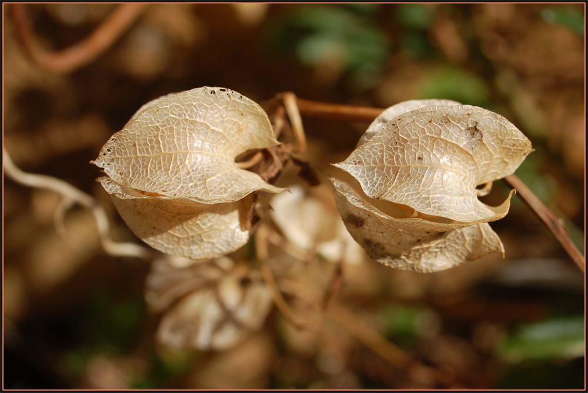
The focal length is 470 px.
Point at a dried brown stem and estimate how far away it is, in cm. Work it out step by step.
Position in the image: (513, 180)
Opposite edges: (298, 98), (583, 258)
Size in pixels = sqrt((583 - 298)**2 + (258 - 98)**2) = 327 px
Physical size ~ 4.9 cm
Depth = focal length * physical size / size in pixels = 470 * 4.9 / 327 = 7.0 cm
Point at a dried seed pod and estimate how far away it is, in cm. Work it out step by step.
Position in the image: (428, 184)
Opposite edges: (359, 242), (505, 119)
Size in pixels = sqrt((505 - 359)**2 + (242 - 119)**2) = 191 px
Physical size ~ 2.4 cm
Depth = focal length * physical size / size in pixels = 470 * 2.4 / 191 = 5.9 cm
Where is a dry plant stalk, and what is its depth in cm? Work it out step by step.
Position in the image: (77, 49)
Opposite edges: (24, 48), (140, 15)
Size in pixels = sqrt((140 - 24)**2 + (48 - 15)**2) = 121 px
Physical size ~ 2.9 cm
Depth = focal length * physical size / size in pixels = 470 * 2.9 / 121 = 11.3 cm
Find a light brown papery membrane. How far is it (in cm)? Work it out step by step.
Position in the image: (187, 170)
Opposite edges: (152, 246), (226, 89)
Size in pixels = sqrt((226 - 152)**2 + (246 - 89)**2) = 174 px
Physical size ~ 2.3 cm
Depth = focal length * physical size / size in pixels = 470 * 2.3 / 174 = 6.2 cm
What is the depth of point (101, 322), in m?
0.152
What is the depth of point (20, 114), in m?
0.137
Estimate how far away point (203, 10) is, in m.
0.142
